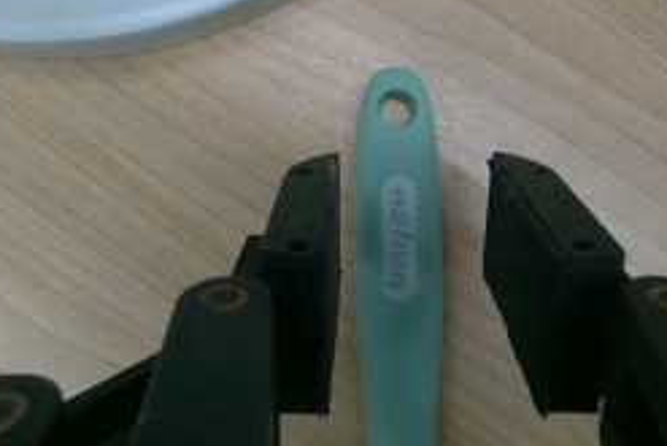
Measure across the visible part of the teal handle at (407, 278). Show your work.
True size ≈ 1.7 cm
Endpoints: (357, 278), (441, 278)
Size in the image = 441 - 357 = 84 px
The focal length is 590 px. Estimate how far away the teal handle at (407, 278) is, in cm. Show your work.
Depth = focal length × true size / size in the image = 590 × 1.7 / 84 = 11.9 cm
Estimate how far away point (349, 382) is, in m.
0.123
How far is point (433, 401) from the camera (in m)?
0.117
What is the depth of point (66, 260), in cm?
12.4
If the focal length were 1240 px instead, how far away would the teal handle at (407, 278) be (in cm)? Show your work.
Depth = focal length × true size / size in the image = 1240 × 1.7 / 84 = 25.1 cm
